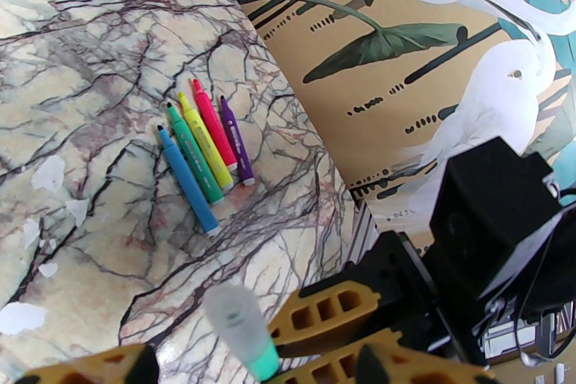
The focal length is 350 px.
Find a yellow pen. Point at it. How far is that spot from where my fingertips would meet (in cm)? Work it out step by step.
Where the fingertips would meet: pixel (240, 350), depth ≈ 9.2 cm
Yellow pen: pixel (196, 127), depth ≈ 38.1 cm
Ahead = object depth − fingertip depth = 38.1 − 9.2 = 28.9 cm
Right of the fingertips ≈ -6.3 cm
Down from the fingertips ≈ -11.3 cm
Total distance = √(ahead² + right² + down²) = √(28.9² + (-6.3)² + (-11.3)²) = 31.7 cm
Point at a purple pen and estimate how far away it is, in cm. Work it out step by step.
Location: (232, 130)
Edge pixels: (221, 97), (250, 186)
Size in pixels = √((250 − 221)² + (186 − 97)²) = 94 px
Real size ≈ 12.2 cm
Distance from the camera = focal length × real size / size in pixels = 350 × 12.2 / 94 = 45.4 cm
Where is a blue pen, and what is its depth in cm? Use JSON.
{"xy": [175, 160], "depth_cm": 34.0}
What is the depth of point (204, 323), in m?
0.308
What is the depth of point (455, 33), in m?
0.542
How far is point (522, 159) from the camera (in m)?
0.098
